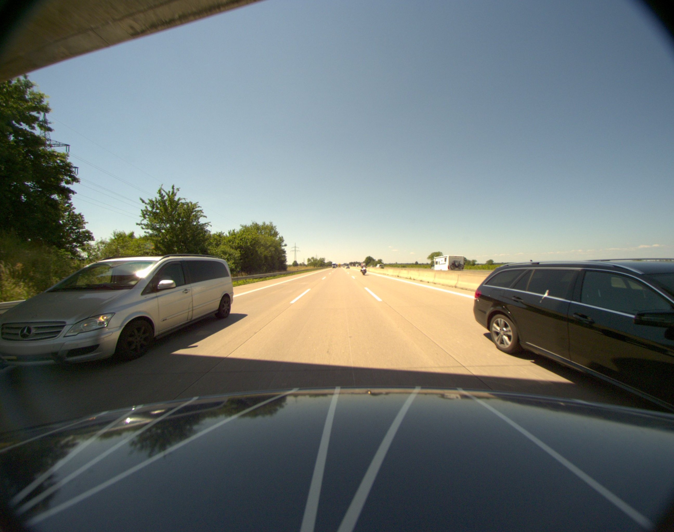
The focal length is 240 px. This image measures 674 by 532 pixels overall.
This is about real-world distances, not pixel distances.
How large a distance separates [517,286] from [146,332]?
7.44 meters

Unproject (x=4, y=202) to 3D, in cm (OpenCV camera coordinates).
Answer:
(-2019, -401, 1432)

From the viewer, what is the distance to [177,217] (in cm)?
2816

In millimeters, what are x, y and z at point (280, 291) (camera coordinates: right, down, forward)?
(-3944, 1531, 16252)

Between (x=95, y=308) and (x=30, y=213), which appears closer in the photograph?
(x=95, y=308)

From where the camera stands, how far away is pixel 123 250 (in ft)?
98.7

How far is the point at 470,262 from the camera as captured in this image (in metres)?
31.1

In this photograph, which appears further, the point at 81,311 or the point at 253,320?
the point at 253,320

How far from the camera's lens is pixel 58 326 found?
12.1ft

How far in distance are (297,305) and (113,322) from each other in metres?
6.40

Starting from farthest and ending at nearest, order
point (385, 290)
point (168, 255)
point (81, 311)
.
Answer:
point (168, 255), point (385, 290), point (81, 311)

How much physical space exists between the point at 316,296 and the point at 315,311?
4.08 m

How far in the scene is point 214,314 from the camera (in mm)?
6750

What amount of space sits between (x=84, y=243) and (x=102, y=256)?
2795 millimetres

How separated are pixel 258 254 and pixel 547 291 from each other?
37.3 m

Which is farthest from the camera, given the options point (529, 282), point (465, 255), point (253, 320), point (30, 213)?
point (465, 255)

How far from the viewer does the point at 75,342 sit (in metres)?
3.63

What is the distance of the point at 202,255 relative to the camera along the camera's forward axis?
90.7 feet

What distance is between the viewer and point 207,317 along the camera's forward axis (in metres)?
6.44

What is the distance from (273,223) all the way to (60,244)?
4010 centimetres

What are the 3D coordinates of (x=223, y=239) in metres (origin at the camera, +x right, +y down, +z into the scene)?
(-15.53, -3.92, 31.95)

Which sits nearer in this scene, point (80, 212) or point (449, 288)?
point (449, 288)

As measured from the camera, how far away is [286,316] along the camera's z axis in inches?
314
